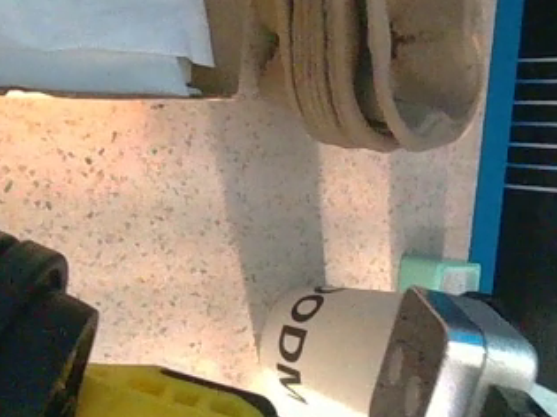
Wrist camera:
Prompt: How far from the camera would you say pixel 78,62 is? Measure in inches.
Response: Pixel 78,62 sits about 9.1 inches away.

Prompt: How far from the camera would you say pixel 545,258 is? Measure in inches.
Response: Pixel 545,258 sits about 22.3 inches away.

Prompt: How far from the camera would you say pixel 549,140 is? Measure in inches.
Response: Pixel 549,140 sits about 22.4 inches away.

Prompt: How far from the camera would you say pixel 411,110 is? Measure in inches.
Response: Pixel 411,110 sits about 12.9 inches away.

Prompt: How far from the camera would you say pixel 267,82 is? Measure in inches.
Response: Pixel 267,82 sits about 13.3 inches away.

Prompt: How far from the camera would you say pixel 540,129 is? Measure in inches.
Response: Pixel 540,129 sits about 22.7 inches away.

